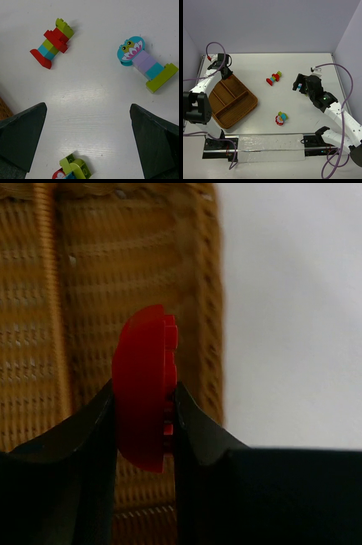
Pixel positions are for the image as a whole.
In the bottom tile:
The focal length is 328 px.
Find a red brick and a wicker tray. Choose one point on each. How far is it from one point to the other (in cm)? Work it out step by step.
Red brick: pixel (145, 345), depth ~ 11.8 cm
Wicker tray: pixel (208, 296), depth ~ 20.3 cm
Gap in the image plane ~ 4.7 cm
Depth gap = 20.3 - 11.8 = 8.5 cm
Distance = sqrt(gap in the image plane**2 + depth gap**2) = sqrt(4.7**2 + 8.5**2) = 9.7 cm
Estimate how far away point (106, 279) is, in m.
0.241
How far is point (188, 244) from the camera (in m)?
0.212
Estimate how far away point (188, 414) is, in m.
0.102
